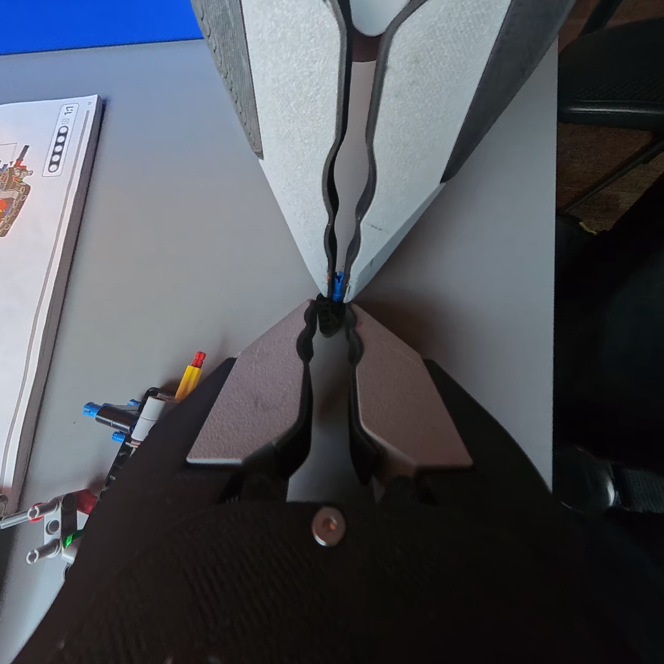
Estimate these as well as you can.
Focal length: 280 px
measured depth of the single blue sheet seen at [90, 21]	204 millimeters
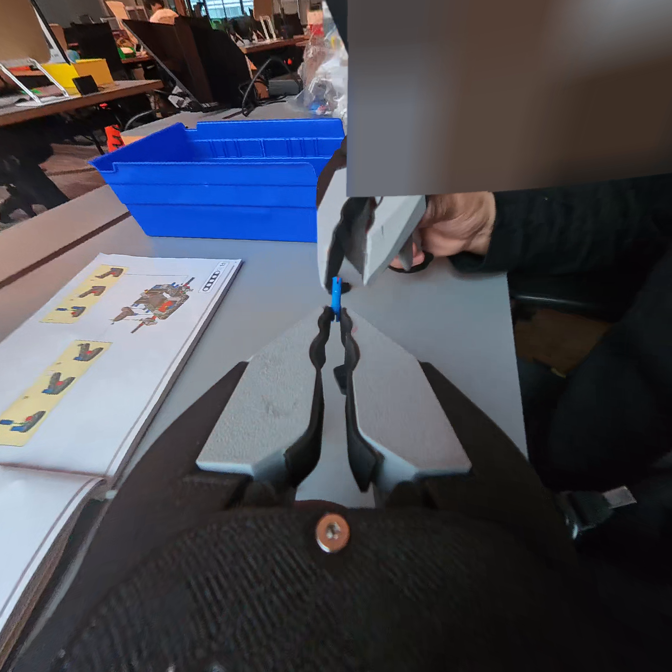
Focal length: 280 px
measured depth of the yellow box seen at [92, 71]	1591 millimeters
